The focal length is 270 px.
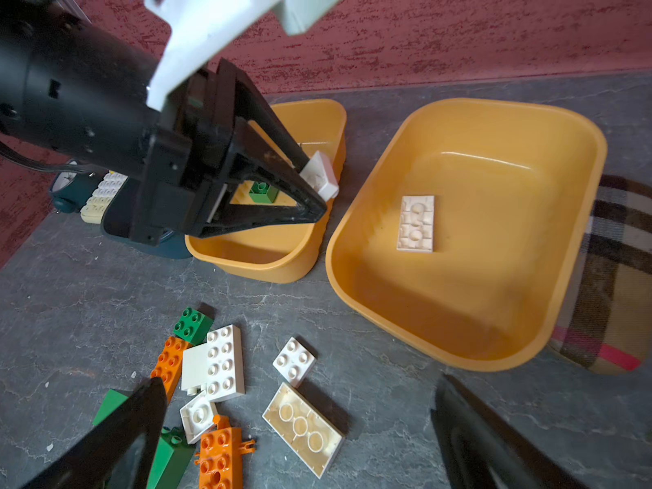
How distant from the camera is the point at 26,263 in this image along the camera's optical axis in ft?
1.530

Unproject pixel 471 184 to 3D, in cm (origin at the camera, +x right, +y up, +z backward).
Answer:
(16.0, 6.3, -32.6)

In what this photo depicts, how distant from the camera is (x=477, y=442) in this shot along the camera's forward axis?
0.080 m

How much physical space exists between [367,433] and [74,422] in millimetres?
337

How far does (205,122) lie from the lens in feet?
0.367

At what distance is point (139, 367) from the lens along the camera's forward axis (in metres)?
0.309

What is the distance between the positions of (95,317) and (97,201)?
22.1cm

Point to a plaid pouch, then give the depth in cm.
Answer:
[620, 271], 22.6 cm

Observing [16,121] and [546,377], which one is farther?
[546,377]

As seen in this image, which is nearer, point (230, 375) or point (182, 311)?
point (230, 375)

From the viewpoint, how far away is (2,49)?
8.5 centimetres

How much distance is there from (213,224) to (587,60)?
0.505 meters

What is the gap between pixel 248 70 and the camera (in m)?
0.547

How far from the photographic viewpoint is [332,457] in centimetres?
21.6

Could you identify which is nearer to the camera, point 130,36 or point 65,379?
point 65,379

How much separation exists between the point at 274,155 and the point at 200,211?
0.153 ft

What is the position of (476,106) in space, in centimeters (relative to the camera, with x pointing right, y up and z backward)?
(15.5, 13.5, -30.4)

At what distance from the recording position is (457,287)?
277 mm
